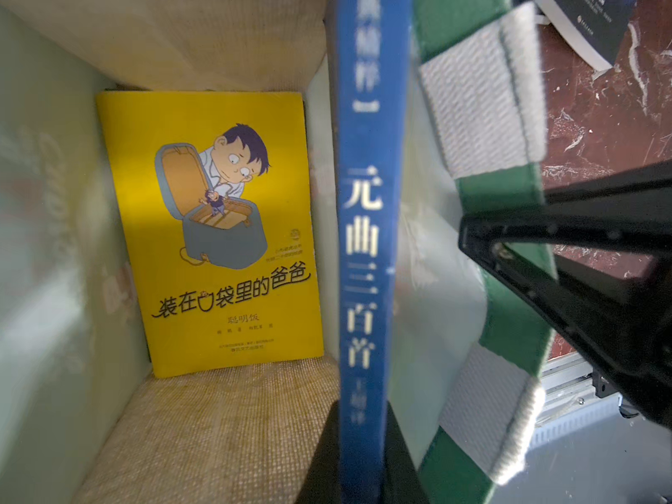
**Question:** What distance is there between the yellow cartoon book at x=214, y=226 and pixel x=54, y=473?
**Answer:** I get 0.153 m.

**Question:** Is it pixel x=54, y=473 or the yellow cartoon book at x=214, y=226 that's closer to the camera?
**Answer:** That would be pixel x=54, y=473.

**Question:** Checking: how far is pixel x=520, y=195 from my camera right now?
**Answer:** Looks like 0.090 m.

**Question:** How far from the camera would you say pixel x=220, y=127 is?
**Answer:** Somewhere near 0.226 m.

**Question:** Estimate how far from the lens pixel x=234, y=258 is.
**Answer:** It's about 0.245 m away.

